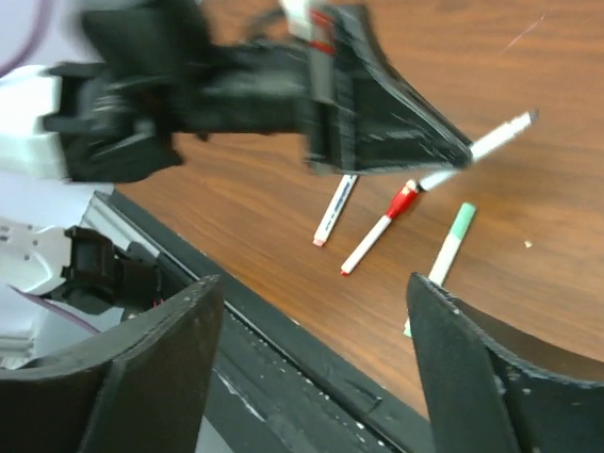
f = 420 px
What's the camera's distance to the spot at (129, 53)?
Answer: 23.5 cm
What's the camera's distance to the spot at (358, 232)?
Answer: 41.8 cm
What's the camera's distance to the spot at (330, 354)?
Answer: 40.1 cm
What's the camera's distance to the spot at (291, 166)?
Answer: 50.0 cm
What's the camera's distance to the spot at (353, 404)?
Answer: 37.3 cm
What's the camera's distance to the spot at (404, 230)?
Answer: 38.8 cm
